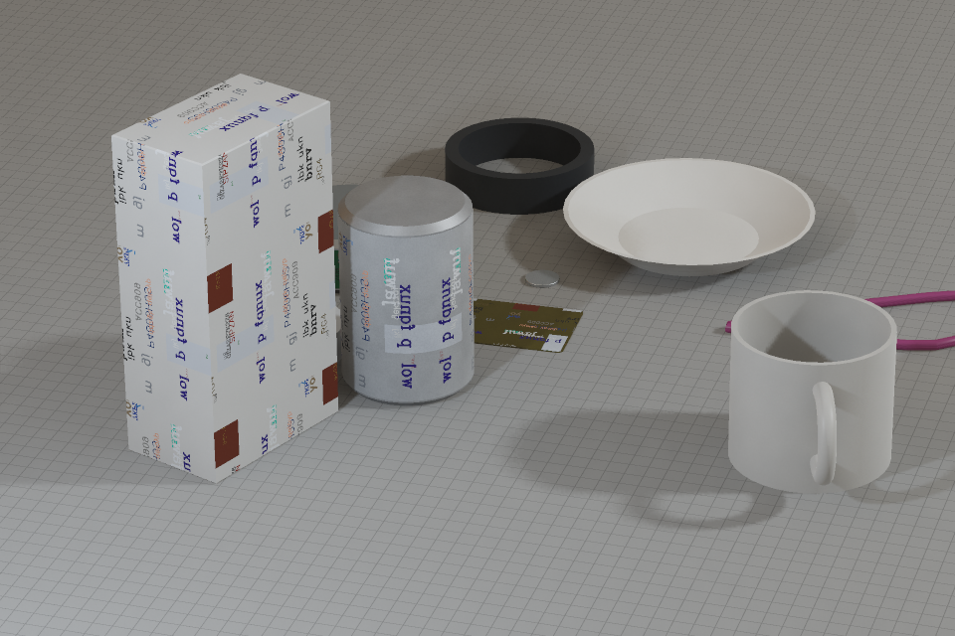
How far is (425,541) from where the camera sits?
1976 millimetres

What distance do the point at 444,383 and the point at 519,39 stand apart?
526 mm

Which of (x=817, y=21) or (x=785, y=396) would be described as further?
(x=817, y=21)

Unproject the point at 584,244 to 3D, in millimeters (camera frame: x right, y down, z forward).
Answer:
(64, -44, 2290)

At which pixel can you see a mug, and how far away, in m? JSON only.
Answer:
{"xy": [812, 391], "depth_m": 1.990}

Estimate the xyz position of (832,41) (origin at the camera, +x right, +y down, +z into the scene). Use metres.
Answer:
(0.239, -0.187, 2.570)

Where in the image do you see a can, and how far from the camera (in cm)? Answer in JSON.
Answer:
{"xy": [406, 289], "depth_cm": 207.2}

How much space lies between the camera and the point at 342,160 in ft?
7.883

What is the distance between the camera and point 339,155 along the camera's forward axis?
7.905 feet

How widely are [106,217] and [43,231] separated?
42mm

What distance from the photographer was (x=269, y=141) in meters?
1.986

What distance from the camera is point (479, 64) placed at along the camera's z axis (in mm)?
2540

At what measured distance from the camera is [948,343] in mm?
2163

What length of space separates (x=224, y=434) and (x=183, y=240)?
114 millimetres

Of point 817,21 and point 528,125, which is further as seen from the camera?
point 817,21

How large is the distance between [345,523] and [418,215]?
0.607 feet

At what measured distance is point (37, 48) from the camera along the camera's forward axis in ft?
8.432

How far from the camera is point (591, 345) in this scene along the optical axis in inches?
85.53

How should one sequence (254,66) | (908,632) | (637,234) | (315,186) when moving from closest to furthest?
(908,632)
(315,186)
(637,234)
(254,66)
